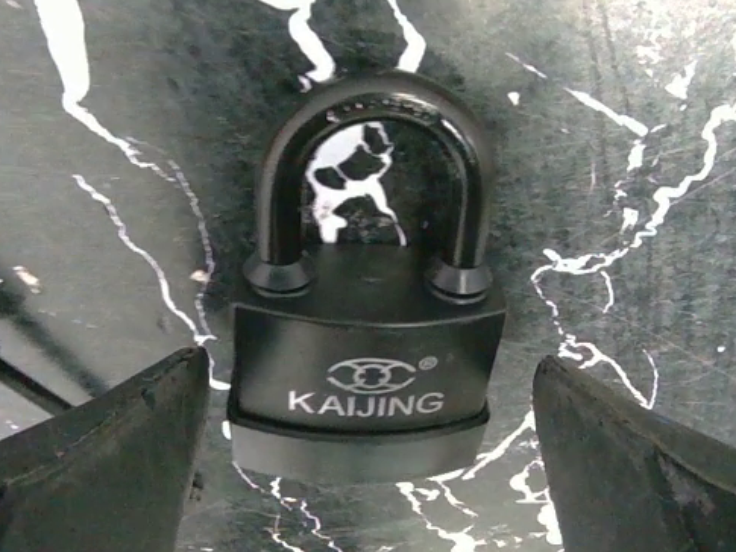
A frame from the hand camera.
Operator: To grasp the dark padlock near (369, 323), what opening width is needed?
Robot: 5 centimeters.
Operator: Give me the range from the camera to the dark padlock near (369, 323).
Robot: 12 centimeters.
